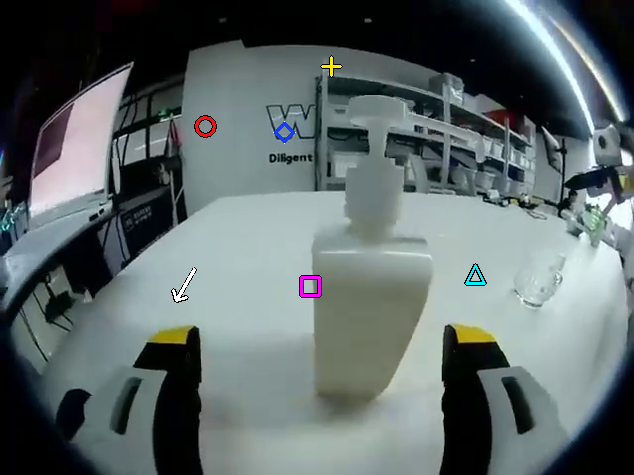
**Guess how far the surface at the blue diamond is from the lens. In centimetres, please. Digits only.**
260.9

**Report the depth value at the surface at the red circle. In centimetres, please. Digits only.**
229.5

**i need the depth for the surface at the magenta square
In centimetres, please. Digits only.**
27.4

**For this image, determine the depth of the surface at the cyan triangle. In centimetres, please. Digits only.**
27.8

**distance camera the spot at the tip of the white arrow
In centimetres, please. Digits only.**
22.5

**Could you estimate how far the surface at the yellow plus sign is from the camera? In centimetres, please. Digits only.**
219.3

